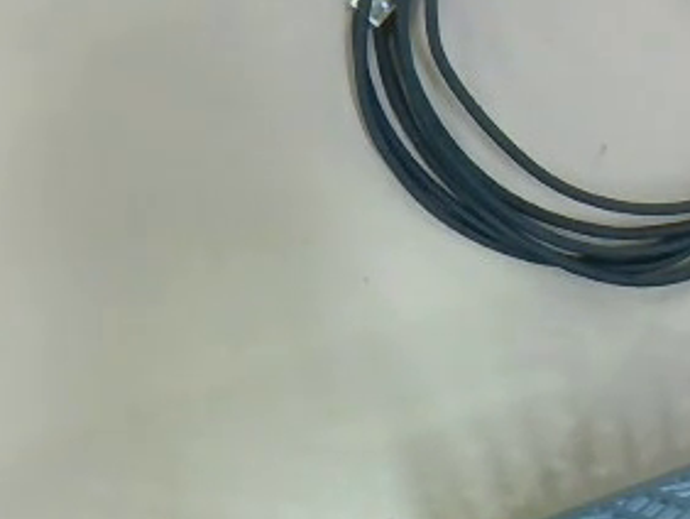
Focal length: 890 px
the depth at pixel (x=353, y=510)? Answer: 291 millimeters
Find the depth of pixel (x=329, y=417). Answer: 292 millimeters
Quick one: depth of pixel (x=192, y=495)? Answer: 285 millimeters
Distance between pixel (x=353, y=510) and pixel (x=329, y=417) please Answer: 33 millimeters
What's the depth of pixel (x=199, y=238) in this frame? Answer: 290 millimeters
